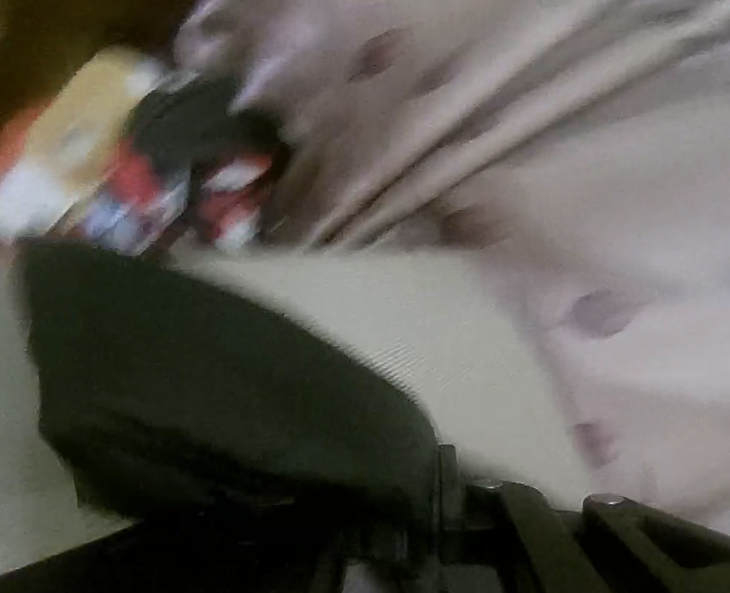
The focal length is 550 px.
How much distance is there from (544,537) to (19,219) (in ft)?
2.300

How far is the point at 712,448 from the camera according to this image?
49.0cm

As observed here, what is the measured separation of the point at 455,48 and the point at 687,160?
260mm

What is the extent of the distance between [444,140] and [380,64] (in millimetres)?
149

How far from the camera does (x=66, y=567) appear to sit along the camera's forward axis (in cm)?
6.6

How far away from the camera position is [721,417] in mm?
482

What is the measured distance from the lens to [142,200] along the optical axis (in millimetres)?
657

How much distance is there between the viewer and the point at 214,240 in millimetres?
714

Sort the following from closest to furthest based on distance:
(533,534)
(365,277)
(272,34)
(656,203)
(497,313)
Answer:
(533,534), (365,277), (656,203), (497,313), (272,34)

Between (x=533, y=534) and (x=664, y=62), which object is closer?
(x=533, y=534)

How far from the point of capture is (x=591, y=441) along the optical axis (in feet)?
1.845

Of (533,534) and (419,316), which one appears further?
(419,316)

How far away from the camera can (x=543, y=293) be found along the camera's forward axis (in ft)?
1.876

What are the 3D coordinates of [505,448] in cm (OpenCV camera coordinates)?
(10.9, 11.9, 40.6)

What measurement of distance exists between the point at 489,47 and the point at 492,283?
0.248 meters

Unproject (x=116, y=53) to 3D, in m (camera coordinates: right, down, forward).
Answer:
(-0.360, -0.344, 0.663)

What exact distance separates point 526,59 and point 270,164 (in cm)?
37.9

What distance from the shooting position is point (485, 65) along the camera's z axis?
1.619 ft

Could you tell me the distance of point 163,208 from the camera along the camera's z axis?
2.219ft

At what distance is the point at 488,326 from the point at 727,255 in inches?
10.02

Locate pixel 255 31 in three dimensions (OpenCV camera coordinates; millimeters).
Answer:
(-156, -359, 670)

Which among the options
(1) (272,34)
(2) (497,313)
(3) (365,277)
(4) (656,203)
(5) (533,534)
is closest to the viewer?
(5) (533,534)

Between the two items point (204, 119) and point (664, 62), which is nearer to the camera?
point (664, 62)
